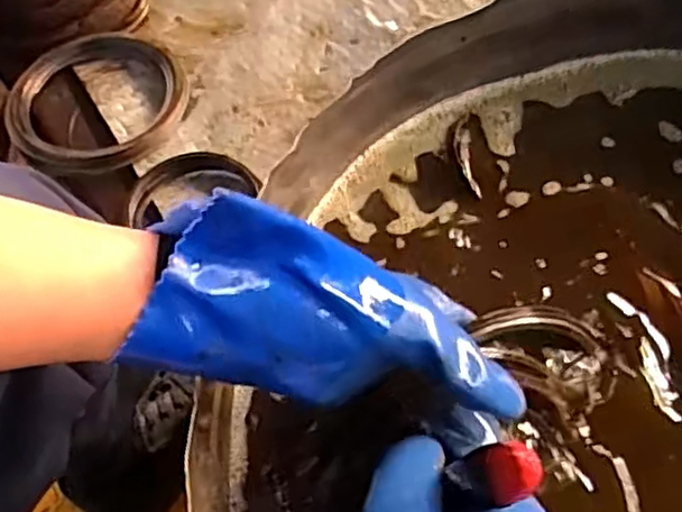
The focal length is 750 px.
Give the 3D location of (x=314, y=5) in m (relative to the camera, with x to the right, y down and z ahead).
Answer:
(-0.036, -0.346, 1.017)

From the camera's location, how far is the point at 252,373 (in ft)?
1.199

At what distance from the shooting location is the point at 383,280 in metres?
0.372

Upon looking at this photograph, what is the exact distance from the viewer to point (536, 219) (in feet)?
1.687

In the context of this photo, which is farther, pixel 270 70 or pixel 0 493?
pixel 270 70

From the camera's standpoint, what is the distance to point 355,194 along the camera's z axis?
53.1cm

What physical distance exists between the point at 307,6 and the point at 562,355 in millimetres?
704

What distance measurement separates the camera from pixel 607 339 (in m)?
0.475

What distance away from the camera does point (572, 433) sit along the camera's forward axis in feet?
1.483

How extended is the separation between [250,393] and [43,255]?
7.21 inches

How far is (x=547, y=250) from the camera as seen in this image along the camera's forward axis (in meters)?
0.501

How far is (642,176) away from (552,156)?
0.061m

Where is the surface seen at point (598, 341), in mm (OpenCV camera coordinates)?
(159, 52, 474)

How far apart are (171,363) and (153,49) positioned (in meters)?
0.676

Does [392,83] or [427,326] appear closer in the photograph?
[427,326]

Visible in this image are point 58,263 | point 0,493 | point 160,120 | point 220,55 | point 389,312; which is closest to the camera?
point 58,263

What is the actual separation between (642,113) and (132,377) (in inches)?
17.84

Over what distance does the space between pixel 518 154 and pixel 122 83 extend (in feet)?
1.911

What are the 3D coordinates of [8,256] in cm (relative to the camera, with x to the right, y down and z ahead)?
(-14.3, 0.0, 31.8)

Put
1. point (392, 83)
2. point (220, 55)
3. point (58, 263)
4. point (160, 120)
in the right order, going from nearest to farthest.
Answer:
point (58, 263), point (392, 83), point (160, 120), point (220, 55)

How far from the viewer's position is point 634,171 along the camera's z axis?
52.6cm

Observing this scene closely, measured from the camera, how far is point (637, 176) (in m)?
0.524

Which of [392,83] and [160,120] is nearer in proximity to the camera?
[392,83]
